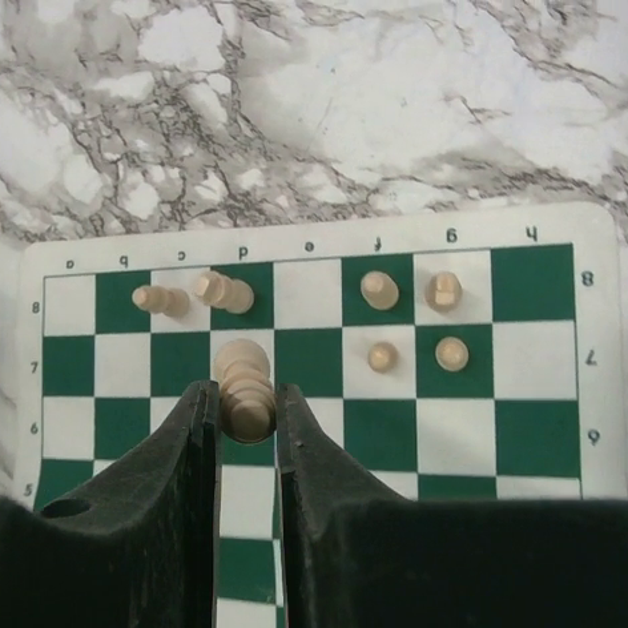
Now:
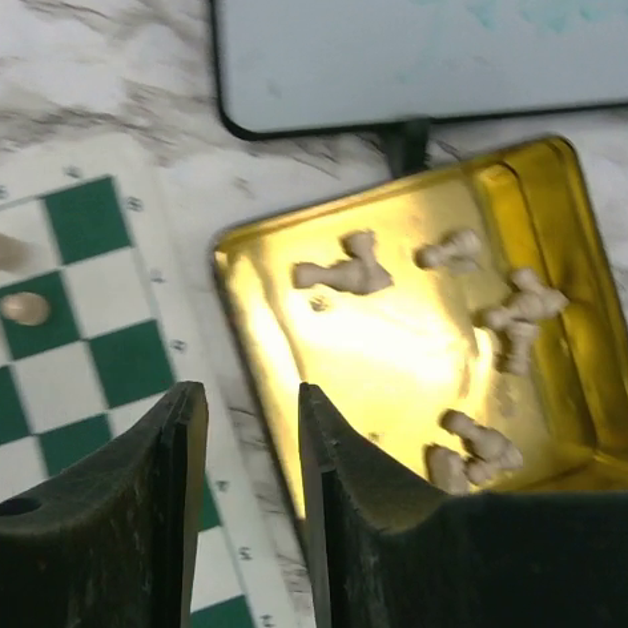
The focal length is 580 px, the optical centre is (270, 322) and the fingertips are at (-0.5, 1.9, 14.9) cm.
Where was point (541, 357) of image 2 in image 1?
out of view
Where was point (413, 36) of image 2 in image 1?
out of view
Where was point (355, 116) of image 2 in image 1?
out of view
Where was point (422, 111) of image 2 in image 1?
out of view
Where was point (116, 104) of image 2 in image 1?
[597, 173]
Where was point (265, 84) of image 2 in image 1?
out of view
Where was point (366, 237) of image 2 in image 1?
out of view
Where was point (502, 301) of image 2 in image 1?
out of view
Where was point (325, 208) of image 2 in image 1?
out of view
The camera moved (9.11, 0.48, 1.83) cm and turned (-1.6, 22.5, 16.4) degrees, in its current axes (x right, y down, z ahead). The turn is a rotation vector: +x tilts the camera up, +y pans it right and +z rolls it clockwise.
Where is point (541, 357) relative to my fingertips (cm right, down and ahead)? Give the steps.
Same point in image 1: out of view, so can't triangulate
Estimated depth ≈ 30.6 cm
Right of the camera = (x - centre x) * depth / focal length = (541 - 270) * 30.6 / 580 = 14.3 cm
Down from the camera = (y - centre y) * depth / focal length = (357 - 322) * 30.6 / 580 = 1.8 cm
Offset = (right, down, depth) - fingertips = (14.3, 1.8, 30.6) - (-0.5, 1.9, 14.9) = (14.8, -0.1, 15.7) cm
Between the fingers? no
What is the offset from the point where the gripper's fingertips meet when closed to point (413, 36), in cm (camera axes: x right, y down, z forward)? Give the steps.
Same point in image 1: out of view, so can't triangulate
Estimated depth ≈ 24.3 cm
Right of the camera = (x - centre x) * depth / focal length = (413 - 270) * 24.3 / 580 = 6.0 cm
Down from the camera = (y - centre y) * depth / focal length = (36 - 322) * 24.3 / 580 = -12.0 cm
Offset = (right, down, depth) - fingertips = (6.0, -12.0, 24.3) - (-0.5, 1.9, 14.9) = (6.5, -13.9, 9.4) cm
Between the fingers? no
